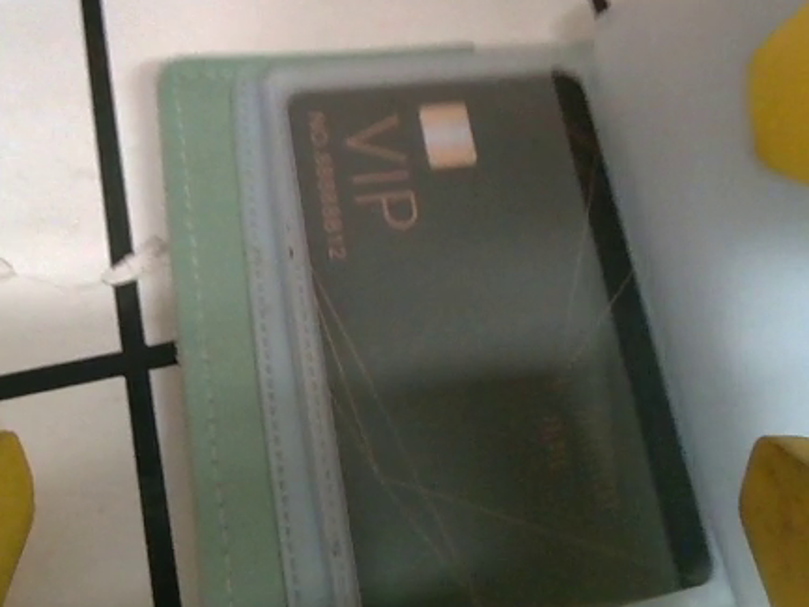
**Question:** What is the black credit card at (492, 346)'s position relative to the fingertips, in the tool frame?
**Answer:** 1.7 cm right, 0.1 cm up and 2.5 cm forward from the fingertips.

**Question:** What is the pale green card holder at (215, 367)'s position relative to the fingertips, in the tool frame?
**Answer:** 2.6 cm left, 0.1 cm up and 1.9 cm forward from the fingertips.

